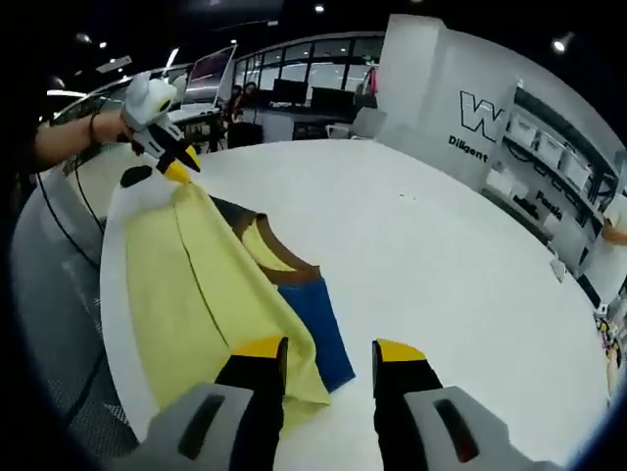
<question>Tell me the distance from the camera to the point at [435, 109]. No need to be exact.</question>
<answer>Approx. 183 centimetres</answer>
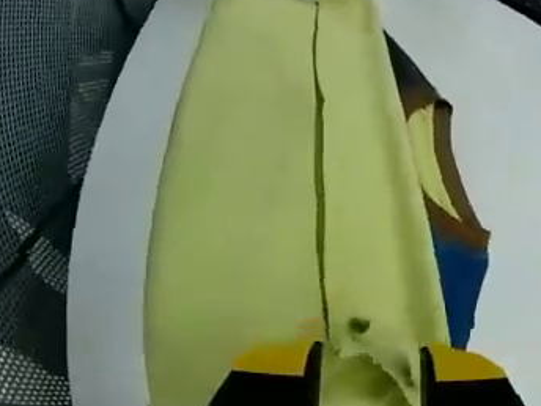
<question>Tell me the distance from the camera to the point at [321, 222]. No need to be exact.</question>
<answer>Approx. 18 centimetres</answer>
